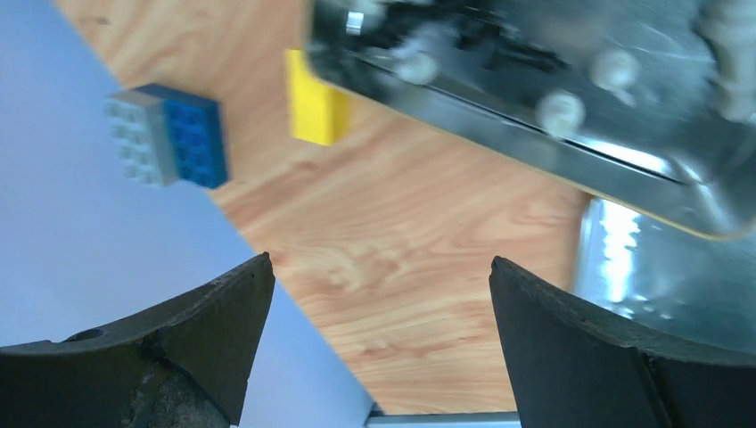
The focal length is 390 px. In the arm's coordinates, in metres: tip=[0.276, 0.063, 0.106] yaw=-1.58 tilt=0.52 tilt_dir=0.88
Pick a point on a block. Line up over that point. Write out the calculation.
Block: at (193, 111)
Where the gripper would land: (450, 166)
Gap right in the picture: about -0.175 m
Gap up in the picture: about 0.013 m
Picture right, in the arm's axes = (cos(yaw), sin(yaw)) = (cos(-1.58), sin(-1.58)) = (-0.009, -1.000)
Picture up, in the arm's axes = (-sin(yaw), cos(yaw)) = (1.000, -0.009)
Move = gap right * picture right + gap up * picture up = -0.175 * (-0.009, -1.000) + 0.013 * (1.000, -0.009) = (0.015, 0.175) m
New position = tip + move = (0.276, 0.063) + (0.015, 0.175) = (0.291, 0.238) m
Distance to move = sqrt(0.015^2 + 0.175^2) = 0.176 m
Lined up before moving (within 0.02 m)? 0.176 >= 0.02, so no
